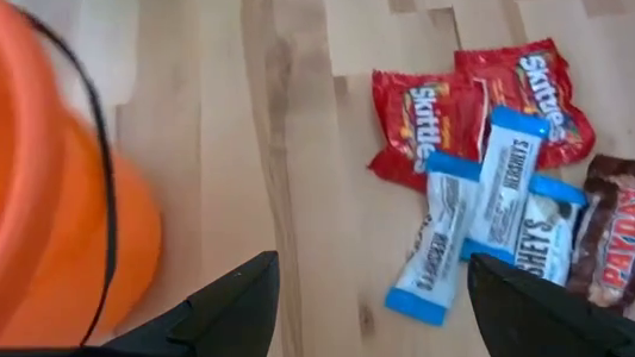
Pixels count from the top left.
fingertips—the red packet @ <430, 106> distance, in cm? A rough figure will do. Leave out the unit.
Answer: 15
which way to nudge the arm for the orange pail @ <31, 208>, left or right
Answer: left
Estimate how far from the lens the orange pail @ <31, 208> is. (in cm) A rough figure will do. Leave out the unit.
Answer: 10
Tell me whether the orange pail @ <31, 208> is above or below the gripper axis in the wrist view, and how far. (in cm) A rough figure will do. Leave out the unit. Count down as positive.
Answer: -2
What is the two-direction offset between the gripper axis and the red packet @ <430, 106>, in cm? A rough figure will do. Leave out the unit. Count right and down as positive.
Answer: (4, -3)
